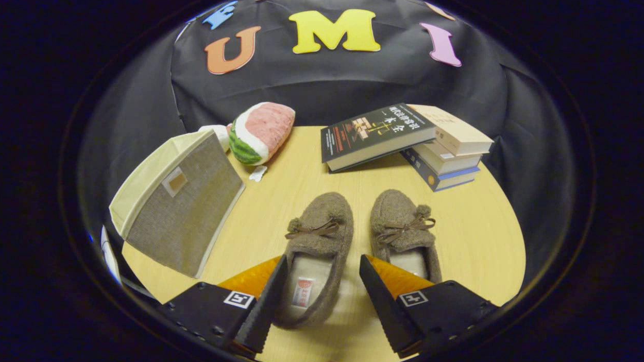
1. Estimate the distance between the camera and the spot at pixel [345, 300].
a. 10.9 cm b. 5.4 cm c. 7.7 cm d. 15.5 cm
d. 15.5 cm
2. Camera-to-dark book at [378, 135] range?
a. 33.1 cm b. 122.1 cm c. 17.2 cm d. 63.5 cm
a. 33.1 cm
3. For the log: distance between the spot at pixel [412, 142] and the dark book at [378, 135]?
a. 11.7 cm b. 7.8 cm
b. 7.8 cm
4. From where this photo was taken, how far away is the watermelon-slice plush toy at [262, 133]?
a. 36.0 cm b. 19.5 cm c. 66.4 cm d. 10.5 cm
a. 36.0 cm
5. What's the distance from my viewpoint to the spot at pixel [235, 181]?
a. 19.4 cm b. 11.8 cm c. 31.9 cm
c. 31.9 cm
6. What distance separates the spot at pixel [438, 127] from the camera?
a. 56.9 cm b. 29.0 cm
b. 29.0 cm
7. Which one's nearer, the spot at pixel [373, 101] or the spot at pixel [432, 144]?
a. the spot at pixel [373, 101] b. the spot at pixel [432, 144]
b. the spot at pixel [432, 144]
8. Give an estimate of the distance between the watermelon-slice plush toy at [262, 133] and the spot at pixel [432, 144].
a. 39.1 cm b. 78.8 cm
a. 39.1 cm
